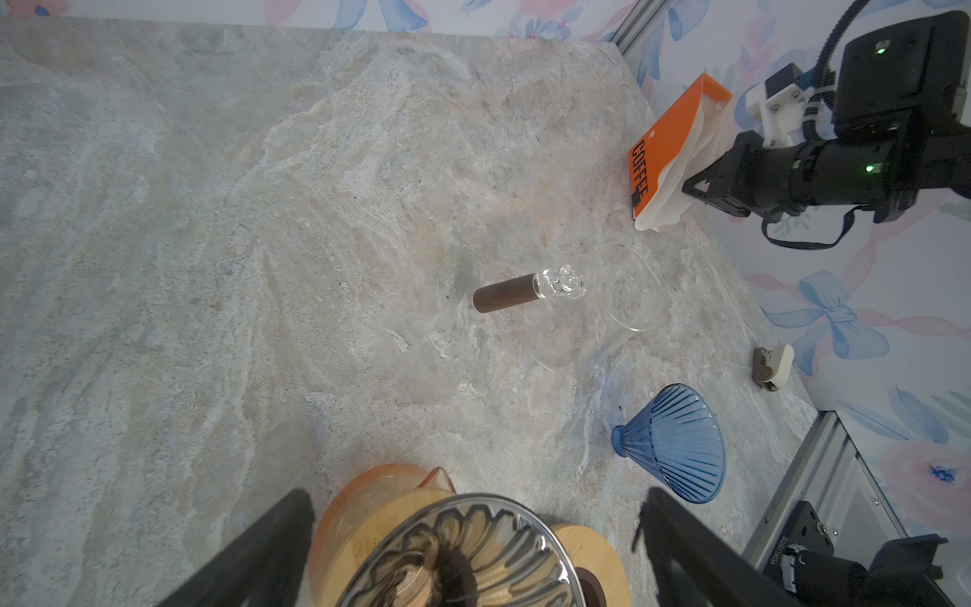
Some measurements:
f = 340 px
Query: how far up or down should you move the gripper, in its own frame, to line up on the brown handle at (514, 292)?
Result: 2.6 centimetres down
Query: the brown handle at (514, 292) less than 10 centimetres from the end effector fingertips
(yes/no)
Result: no
